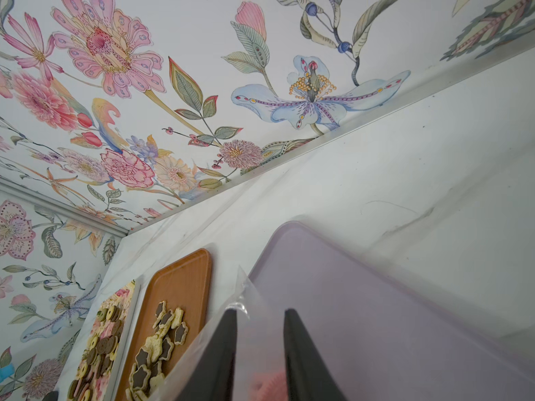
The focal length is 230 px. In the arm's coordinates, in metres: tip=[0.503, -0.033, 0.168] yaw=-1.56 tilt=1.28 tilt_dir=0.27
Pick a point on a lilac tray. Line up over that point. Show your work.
Lilac tray: pixel (400, 353)
Spot straight below the gripper: (385, 367)
Offset right in the picture ≈ 0.014 m
Offset up in the picture ≈ 0.007 m
Picture right, in the arm's axes = (cos(yaw), sin(yaw)) = (cos(-1.56), sin(-1.56)) = (0.011, -1.000)
Picture up, in the arm's axes = (-sin(yaw), cos(yaw)) = (1.000, 0.011)
Move = offset right * picture right + offset up * picture up = 0.014 * (0.011, -1.000) + 0.007 * (1.000, 0.011) = (0.007, -0.014) m
New position = tip + move = (0.503, -0.033) + (0.007, -0.014) = (0.510, -0.047) m
Length of the move = sqrt(0.007^2 + (-0.014)^2) = 0.016 m
Lined up to begin with (within 0.02 m)? 0.016 < 0.02, so yes
